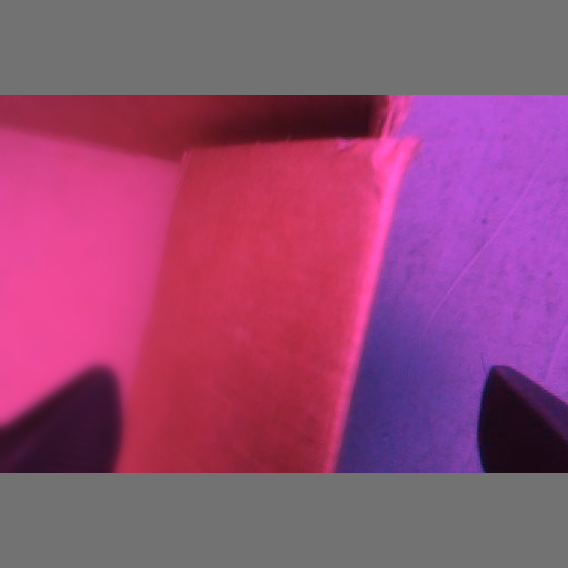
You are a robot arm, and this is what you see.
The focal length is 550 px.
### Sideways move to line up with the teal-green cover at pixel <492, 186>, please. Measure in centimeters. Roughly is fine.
8 to the right

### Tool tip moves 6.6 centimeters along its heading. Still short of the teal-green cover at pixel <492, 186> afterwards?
yes

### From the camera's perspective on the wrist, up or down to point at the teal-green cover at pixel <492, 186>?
up

